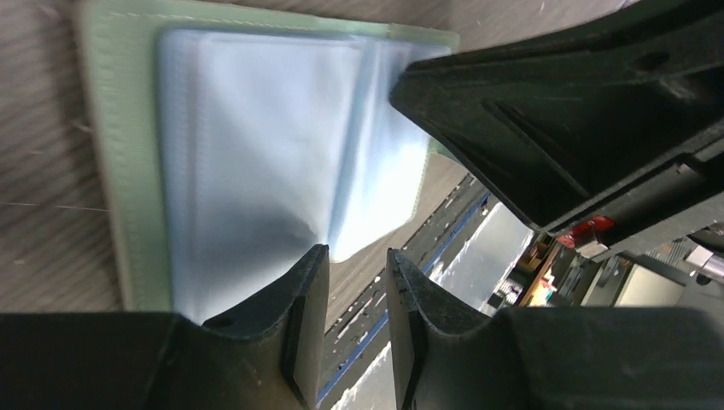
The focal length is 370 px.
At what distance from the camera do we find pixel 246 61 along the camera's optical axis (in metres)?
0.096

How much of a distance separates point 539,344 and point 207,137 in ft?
0.300

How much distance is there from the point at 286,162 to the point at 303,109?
18 millimetres

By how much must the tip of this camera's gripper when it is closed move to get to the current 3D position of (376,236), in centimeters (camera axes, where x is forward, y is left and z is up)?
(4.9, -1.1, 0.2)

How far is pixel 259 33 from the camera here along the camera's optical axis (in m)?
0.097

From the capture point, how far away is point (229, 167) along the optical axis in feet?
0.350

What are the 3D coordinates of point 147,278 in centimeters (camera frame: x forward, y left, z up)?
(10.3, 6.0, -2.0)

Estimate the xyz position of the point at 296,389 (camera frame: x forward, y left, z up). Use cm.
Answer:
(7.4, 1.3, -3.7)

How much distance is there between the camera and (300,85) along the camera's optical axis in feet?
0.375

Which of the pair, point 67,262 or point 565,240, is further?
point 565,240

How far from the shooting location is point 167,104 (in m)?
0.086

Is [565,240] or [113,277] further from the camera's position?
[565,240]

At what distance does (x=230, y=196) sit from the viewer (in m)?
0.112

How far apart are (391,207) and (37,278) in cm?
14.6

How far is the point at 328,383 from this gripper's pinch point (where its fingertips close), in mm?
156

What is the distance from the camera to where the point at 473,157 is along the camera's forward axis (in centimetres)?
14.6

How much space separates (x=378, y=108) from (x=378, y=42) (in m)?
0.025

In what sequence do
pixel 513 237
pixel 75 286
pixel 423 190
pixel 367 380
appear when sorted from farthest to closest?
pixel 513 237 > pixel 367 380 > pixel 423 190 > pixel 75 286

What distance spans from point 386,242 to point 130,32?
17.8 cm

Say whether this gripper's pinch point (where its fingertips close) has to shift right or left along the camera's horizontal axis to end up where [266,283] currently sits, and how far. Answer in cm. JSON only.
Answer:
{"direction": "left", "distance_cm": 3.4}

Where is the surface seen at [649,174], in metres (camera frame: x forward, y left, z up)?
(0.115, -0.090, 0.010)

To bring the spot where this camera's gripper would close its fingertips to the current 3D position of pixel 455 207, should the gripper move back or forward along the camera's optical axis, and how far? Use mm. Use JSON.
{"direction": "forward", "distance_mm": 160}

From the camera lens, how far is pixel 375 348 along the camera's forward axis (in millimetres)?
302

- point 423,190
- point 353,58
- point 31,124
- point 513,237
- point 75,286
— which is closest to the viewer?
point 31,124

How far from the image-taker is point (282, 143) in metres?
0.119

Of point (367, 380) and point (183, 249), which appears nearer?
point (183, 249)
